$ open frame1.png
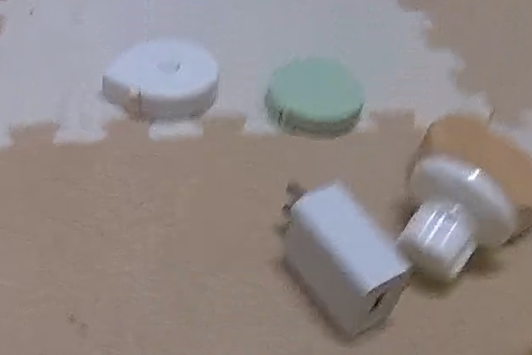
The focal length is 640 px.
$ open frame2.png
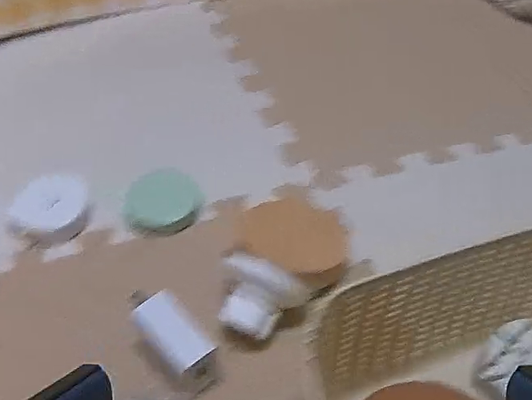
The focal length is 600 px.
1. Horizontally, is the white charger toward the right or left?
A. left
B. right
A.
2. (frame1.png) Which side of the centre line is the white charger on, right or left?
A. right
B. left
A.
